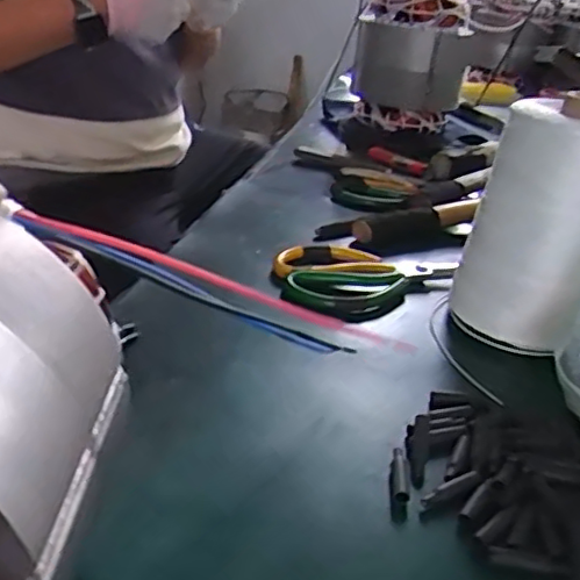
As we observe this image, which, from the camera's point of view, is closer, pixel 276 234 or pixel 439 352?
pixel 439 352

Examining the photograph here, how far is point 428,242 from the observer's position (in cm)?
66.4

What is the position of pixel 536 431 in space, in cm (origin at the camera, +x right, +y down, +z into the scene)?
(14.2, 8.1, 40.6)

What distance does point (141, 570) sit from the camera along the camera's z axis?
1.031 feet

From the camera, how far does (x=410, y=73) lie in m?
0.97

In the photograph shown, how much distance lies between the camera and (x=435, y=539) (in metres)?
0.35

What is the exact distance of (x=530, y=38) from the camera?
43.95 inches

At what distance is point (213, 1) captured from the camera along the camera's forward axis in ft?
3.21

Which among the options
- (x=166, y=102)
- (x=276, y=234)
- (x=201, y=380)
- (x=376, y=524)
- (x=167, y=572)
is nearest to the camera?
(x=167, y=572)

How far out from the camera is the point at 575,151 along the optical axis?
439mm

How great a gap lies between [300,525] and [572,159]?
10.73 inches

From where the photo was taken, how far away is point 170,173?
1.17 m

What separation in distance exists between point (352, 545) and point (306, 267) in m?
0.27

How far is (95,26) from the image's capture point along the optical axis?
88.5 centimetres

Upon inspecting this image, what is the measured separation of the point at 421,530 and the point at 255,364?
0.528 feet

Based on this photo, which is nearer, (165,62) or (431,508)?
(431,508)

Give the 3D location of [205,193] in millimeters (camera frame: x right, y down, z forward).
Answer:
(-136, -154, 1167)

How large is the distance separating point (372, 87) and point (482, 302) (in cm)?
59.7

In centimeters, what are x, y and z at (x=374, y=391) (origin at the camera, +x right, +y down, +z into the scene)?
(5.4, 6.4, 45.4)

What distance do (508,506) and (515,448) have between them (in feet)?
0.16

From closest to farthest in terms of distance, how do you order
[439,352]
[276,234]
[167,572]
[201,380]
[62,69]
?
1. [167,572]
2. [201,380]
3. [439,352]
4. [276,234]
5. [62,69]

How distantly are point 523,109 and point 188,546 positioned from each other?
1.123 ft

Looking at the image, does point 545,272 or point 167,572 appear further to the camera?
point 545,272
